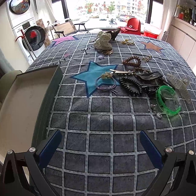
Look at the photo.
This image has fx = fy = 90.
Operator: I need the actual distance from the checked cloth at (99, 135) to the point at (156, 109), not the on-screen one.
Robot: The straight-line distance between the checked cloth at (99, 135) and the point at (156, 109) is 0.135 metres.
Operator: Is the distance from the camera to the point at (88, 85) greater than the distance to the point at (156, 109)? Write 1 for yes and 0 for no.
Robot: 1
Operator: Determine the distance from the point at (49, 118) to the point at (167, 69).
Robot: The direct distance between the point at (49, 118) and the point at (167, 69) works out to 0.382 metres.
